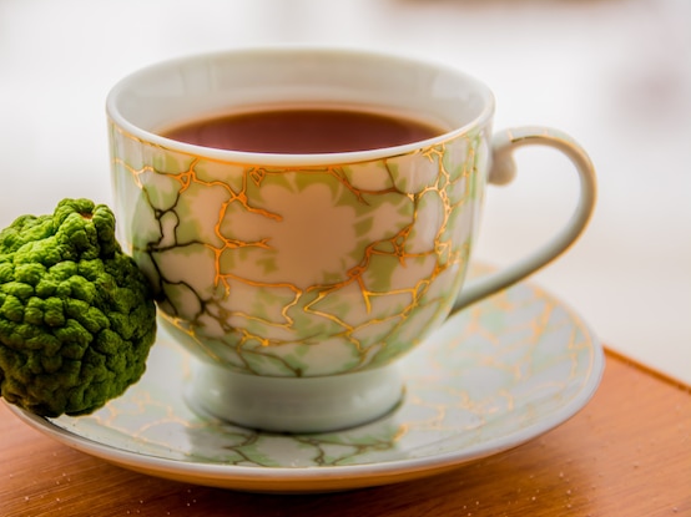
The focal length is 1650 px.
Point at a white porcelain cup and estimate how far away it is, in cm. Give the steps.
Position in the image: (313, 227)
Opposite edges: (130, 249), (594, 193)
Size in the image = √((594 − 130)² + (249 − 193)²) = 467 px
Real size ≈ 11.1 cm
Depth = focal length × real size / size in the image = 1650 × 11.1 / 467 = 39.2 cm
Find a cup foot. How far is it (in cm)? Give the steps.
Position in the image: (294, 399)
Opposite edges: (187, 399), (399, 399)
Size in the image = 399 − 187 = 212 px
Real size ≈ 5.3 cm
Depth = focal length × real size / size in the image = 1650 × 5.3 / 212 = 41.2 cm
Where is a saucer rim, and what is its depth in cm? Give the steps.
Position in the image: (329, 472)
Opposite edges: (25, 422), (594, 393)
Size in the image = √((594 − 25)² + (422 − 393)²) = 570 px
Real size ≈ 12.4 cm
Depth = focal length × real size / size in the image = 1650 × 12.4 / 570 = 35.9 cm
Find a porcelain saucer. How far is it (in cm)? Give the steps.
Position in the image: (423, 437)
Opposite edges: (29, 422), (603, 368)
Size in the image = √((603 − 29)² + (422 − 368)²) = 577 px
Real size ≈ 14.4 cm
Depth = focal length × real size / size in the image = 1650 × 14.4 / 577 = 41.2 cm
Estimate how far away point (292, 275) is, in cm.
37.9
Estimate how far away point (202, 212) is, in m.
0.38
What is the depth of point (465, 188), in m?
0.40
